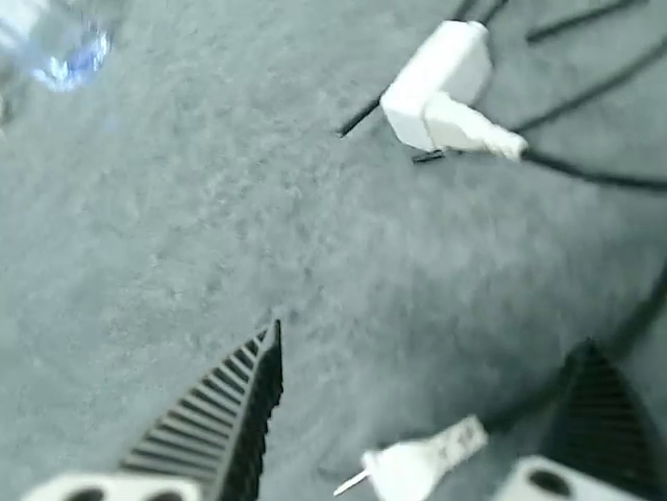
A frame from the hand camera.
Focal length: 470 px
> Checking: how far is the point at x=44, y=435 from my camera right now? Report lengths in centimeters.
About 22.1 cm.
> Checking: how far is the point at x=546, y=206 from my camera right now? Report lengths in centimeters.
About 16.7 cm.
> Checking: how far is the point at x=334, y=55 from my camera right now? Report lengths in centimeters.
About 23.1 cm.
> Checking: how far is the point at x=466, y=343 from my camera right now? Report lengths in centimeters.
About 16.2 cm.
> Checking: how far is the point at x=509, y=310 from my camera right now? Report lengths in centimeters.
About 16.0 cm.
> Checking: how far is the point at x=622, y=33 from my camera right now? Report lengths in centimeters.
About 17.6 cm.
